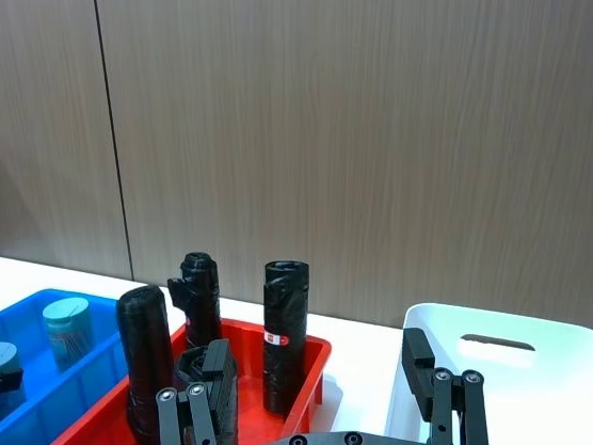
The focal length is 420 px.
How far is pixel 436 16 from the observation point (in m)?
0.475

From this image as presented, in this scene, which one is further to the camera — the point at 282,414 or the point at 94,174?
the point at 94,174

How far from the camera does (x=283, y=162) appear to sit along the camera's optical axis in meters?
0.595

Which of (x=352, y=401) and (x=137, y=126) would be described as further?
(x=137, y=126)

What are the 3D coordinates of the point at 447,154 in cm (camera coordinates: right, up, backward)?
(18.9, 8.6, -52.0)

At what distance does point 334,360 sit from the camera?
55.2 centimetres

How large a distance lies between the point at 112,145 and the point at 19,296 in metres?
0.296

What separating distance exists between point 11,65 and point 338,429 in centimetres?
73.6

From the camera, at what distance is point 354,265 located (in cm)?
60.9

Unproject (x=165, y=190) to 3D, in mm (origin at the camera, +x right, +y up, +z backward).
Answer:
(-208, 51, -674)

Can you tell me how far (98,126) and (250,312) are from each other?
0.382 metres

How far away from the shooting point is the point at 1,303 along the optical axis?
0.681m

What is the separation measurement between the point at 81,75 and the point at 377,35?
45.6 centimetres

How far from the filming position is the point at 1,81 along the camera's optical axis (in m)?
0.701

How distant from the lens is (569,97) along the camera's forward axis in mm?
458

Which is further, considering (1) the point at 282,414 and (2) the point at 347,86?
(2) the point at 347,86

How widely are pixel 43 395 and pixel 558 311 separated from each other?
23.27 inches

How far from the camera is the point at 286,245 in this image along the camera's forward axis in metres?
0.635

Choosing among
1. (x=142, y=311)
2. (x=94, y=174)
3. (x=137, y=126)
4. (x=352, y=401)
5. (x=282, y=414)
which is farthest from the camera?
(x=94, y=174)

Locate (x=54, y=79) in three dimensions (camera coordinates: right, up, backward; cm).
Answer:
(-38.4, 22.8, -66.9)

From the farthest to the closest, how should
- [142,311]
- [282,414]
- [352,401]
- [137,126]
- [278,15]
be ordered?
[137,126] → [278,15] → [352,401] → [282,414] → [142,311]

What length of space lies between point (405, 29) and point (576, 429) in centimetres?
46.9

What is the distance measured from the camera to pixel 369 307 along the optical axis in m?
0.624
